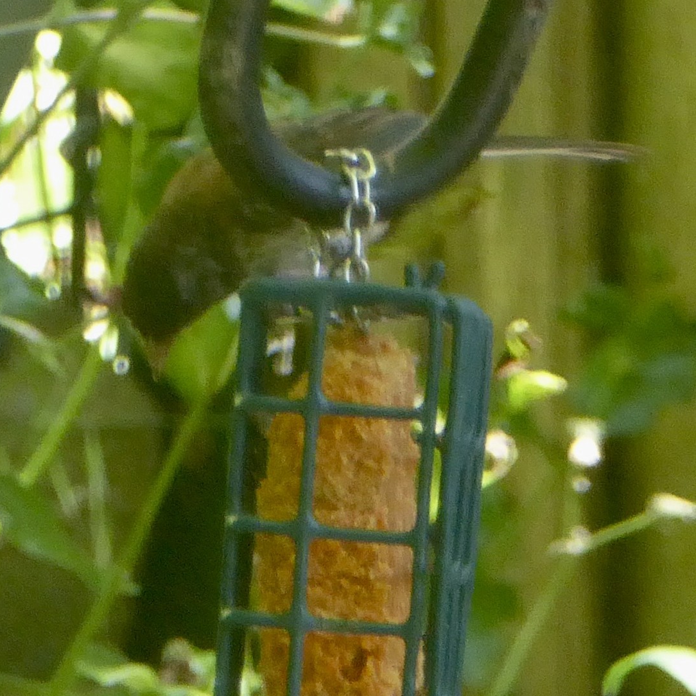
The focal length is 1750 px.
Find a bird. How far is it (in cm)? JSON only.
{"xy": [254, 226], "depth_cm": 53.9}
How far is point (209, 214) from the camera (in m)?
0.542
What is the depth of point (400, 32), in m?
0.445
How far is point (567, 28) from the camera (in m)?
0.488
